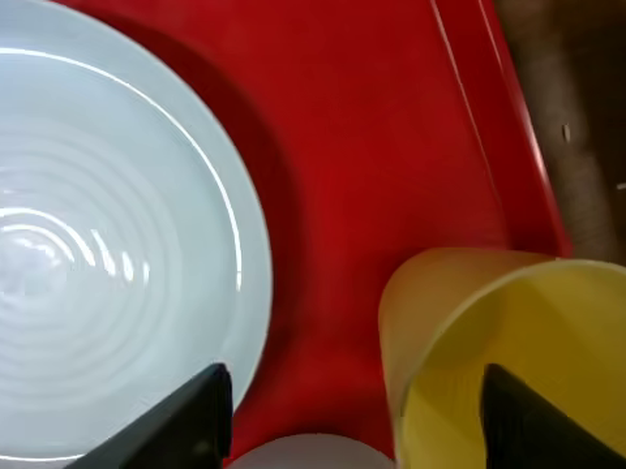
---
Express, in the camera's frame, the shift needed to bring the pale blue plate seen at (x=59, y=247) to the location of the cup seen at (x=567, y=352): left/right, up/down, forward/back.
7.1 in right / 1.3 in down / 0.9 in back
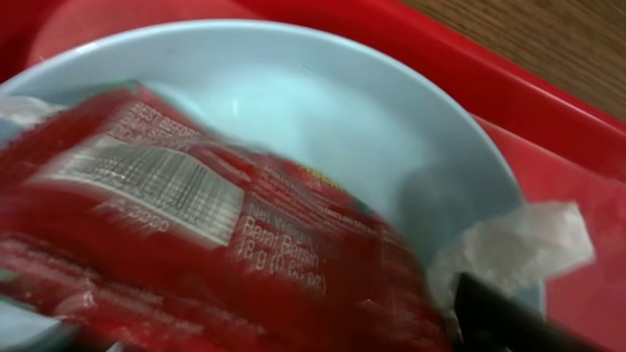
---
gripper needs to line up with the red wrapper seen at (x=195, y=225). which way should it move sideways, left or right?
left
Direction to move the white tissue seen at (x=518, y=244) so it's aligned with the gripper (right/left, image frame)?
left
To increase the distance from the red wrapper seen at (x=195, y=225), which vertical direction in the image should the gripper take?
down
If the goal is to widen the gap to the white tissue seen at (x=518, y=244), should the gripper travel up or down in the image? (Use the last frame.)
down
